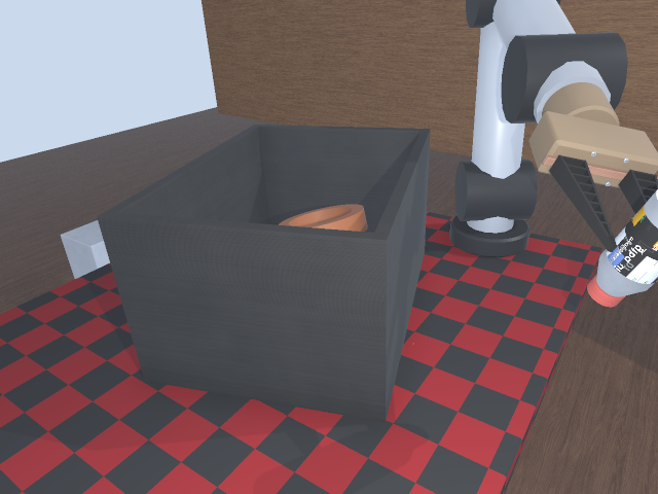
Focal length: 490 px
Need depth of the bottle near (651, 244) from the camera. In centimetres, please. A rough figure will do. 37 centimetres
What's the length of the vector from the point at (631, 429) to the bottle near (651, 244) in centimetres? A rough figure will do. 136 centimetres
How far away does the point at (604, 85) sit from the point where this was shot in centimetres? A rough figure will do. 54 centimetres
